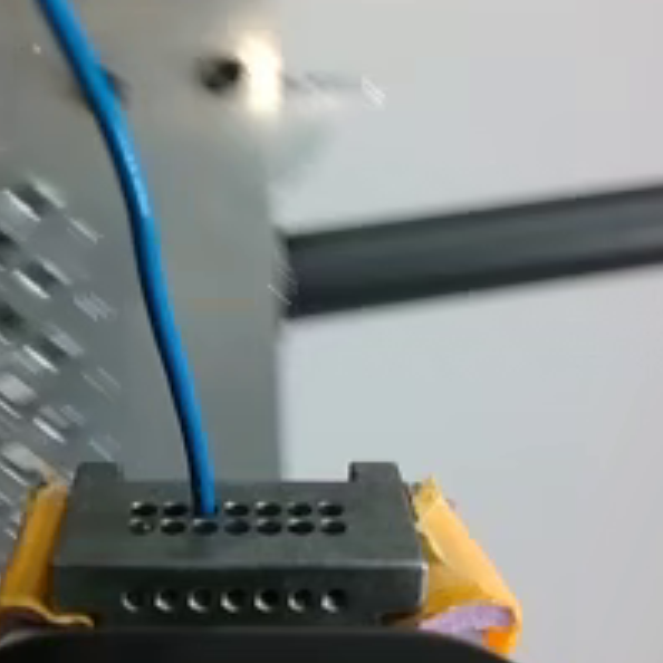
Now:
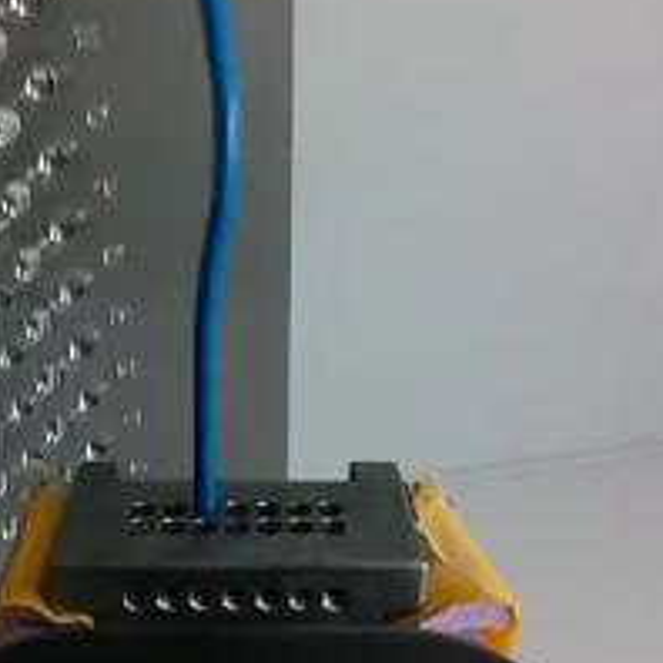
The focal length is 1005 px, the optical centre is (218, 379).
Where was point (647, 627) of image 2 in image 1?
out of view
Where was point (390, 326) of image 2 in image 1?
out of view
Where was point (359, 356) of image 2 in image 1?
out of view
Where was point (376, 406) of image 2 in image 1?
out of view
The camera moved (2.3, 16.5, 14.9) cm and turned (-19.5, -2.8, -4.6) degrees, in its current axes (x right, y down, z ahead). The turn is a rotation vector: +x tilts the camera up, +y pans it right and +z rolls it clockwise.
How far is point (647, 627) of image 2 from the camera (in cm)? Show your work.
Match in image 1: out of view, so can't triangulate
Estimated depth ~ 110.4 cm
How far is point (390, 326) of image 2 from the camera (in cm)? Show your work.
Match in image 1: out of view, so can't triangulate
Estimated depth ~ 113.8 cm
